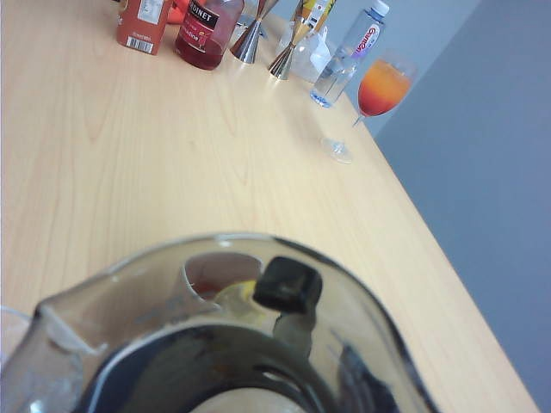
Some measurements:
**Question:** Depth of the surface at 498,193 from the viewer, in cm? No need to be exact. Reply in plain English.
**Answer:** The depth of the surface at 498,193 is 167cm.

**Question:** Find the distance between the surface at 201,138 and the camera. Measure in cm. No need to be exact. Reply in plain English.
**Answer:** The camera sees the surface at 201,138 at a depth of 58cm.

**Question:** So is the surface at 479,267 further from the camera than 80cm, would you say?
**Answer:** Yes

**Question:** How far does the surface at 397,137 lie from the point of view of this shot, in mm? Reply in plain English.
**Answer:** Along the camera's viewing axis, the surface at 397,137 is 2370mm out.

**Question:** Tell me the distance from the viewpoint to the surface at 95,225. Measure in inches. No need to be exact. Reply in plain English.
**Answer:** In this image, the depth of the surface at 95,225 is roughly 15in.

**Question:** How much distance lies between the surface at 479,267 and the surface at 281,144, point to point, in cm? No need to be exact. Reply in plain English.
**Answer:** In the real scene, the surface at 479,267 and the surface at 281,144 are separated by 134cm, point to point.

